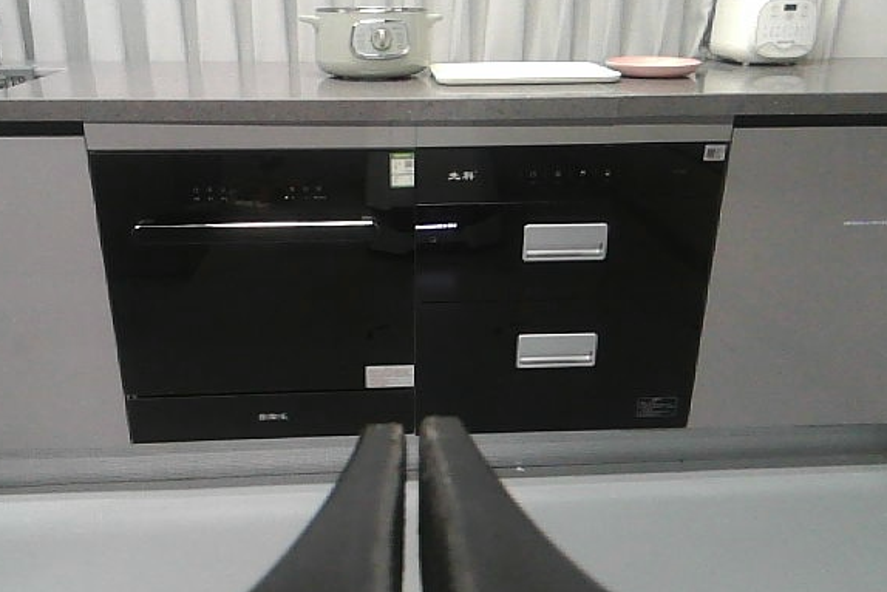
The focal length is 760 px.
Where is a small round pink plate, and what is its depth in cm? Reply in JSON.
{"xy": [655, 65], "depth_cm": 159.6}
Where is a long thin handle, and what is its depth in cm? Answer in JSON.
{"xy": [254, 224], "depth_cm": 142.8}
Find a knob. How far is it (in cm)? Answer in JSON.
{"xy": [380, 39], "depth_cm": 152.0}
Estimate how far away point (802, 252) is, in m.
1.52
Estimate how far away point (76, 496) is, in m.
1.61
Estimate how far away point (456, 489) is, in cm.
9.2
